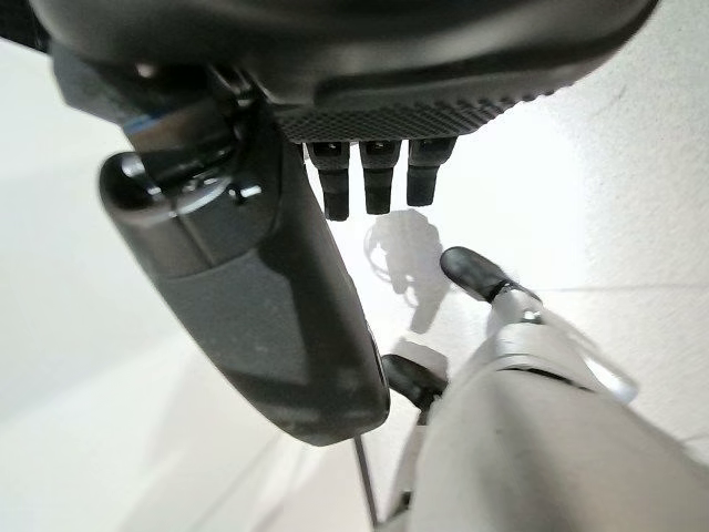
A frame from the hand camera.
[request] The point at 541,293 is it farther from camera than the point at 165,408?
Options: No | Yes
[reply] Yes
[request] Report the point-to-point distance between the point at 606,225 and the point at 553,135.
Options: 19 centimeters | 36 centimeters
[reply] 19 centimeters
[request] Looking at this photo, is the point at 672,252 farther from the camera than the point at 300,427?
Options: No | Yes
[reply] Yes
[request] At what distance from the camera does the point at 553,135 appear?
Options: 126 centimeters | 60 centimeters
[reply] 60 centimeters
